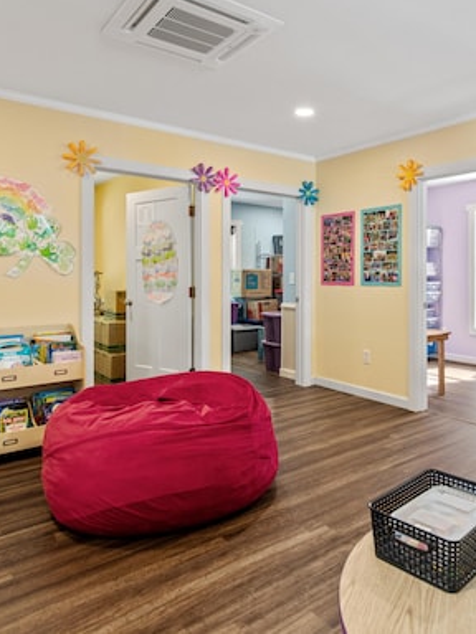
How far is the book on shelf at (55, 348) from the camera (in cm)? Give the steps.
Edge pixels: (30, 348), (78, 345)
Actual span ≈ 33.8 cm
Apparent span = √((78 − 30)² + (348 − 345)²) = 48 px
Focal length ≈ 490 px
Depth = focal length × actual span ÷ apparent span = 490 × 33.8 ÷ 48 = 345.0 cm
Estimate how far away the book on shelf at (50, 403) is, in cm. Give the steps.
Edge pixels: (71, 386), (36, 424)
Actual span ≈ 36.1 cm
Apparent span = √((71 − 36)² + (424 − 386)²) = 52 px
Depth = focal length × actual span ÷ apparent span = 490 × 36.1 ÷ 52 = 340.2 cm
